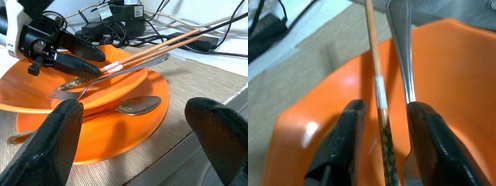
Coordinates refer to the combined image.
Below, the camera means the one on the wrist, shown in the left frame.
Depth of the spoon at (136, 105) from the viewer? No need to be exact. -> Approximately 22 cm
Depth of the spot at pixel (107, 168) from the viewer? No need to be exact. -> Approximately 15 cm
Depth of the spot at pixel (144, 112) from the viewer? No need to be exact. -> Approximately 21 cm
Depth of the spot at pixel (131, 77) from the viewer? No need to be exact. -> Approximately 21 cm
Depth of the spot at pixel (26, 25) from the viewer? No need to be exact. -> Approximately 17 cm
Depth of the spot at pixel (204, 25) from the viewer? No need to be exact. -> Approximately 42 cm
